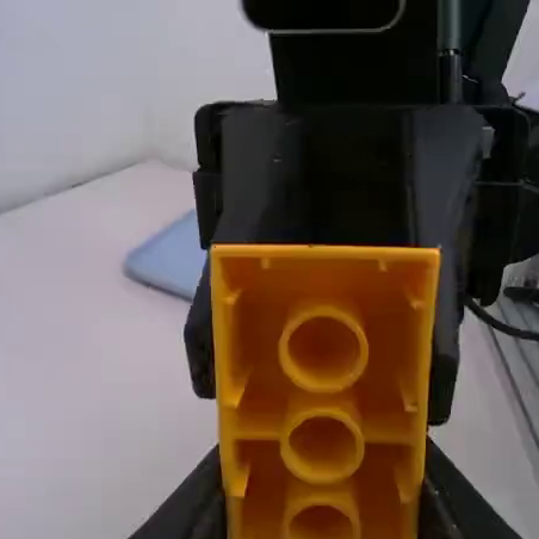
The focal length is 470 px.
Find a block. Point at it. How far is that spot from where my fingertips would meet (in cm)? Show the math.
Where the fingertips would meet: pixel (323, 459), depth ≈ 9.5 cm
Block: pixel (326, 412), depth ≈ 7.5 cm
Ahead = object depth − fingertip depth = 7.5 − 9.5 = -2.0 cm
Right of the fingertips ≈ 0.0 cm
Down from the fingertips ≈ -1.5 cm
Straight-line distance = √(ahead² + right² + down²) = √((-2.0)² + 0.0² + (-1.5)²) = 2.5 cm
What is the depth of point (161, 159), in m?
0.930
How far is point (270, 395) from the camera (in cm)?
8.2
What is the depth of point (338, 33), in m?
0.126
